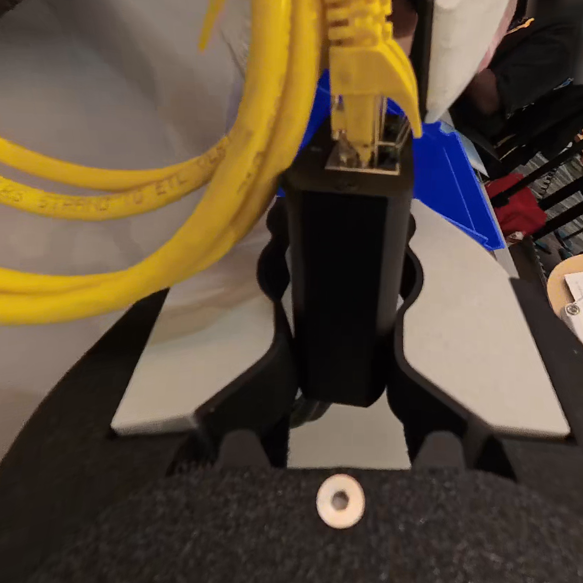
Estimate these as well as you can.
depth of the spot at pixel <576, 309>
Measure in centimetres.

Roughly 36.1 centimetres from the viewpoint.

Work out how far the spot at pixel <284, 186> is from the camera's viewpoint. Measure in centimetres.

Roughly 6.5 centimetres.

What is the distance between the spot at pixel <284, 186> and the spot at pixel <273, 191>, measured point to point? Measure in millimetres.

About 2 millimetres apart.

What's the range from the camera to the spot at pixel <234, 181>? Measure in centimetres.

Looks like 6.1 centimetres.

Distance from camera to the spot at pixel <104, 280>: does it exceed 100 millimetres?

nope

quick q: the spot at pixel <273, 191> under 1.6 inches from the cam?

nope

